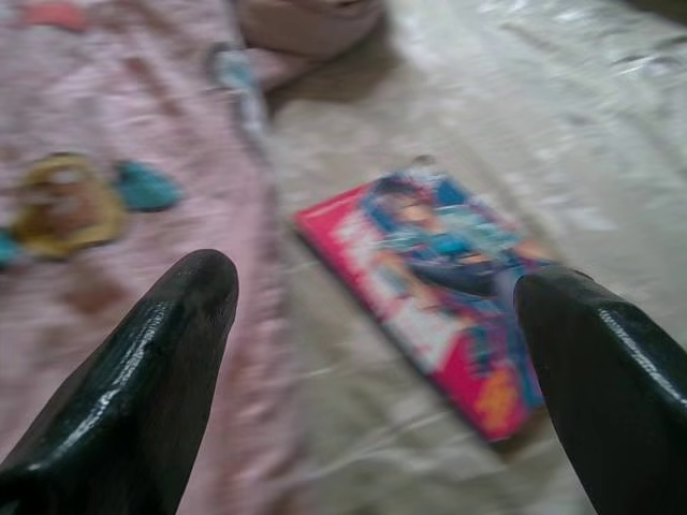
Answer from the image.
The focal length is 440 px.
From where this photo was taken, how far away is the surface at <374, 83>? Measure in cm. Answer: Approximately 46.4 centimetres.
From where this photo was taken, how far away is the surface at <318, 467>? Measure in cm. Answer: Approximately 22.2 centimetres.
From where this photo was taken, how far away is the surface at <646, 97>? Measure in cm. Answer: Approximately 55.8 centimetres.
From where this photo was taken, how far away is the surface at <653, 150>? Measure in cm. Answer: Approximately 47.4 centimetres.
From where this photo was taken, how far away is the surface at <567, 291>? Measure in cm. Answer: Approximately 8.1 centimetres.
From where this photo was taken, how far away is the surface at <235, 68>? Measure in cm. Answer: Approximately 31.5 centimetres.
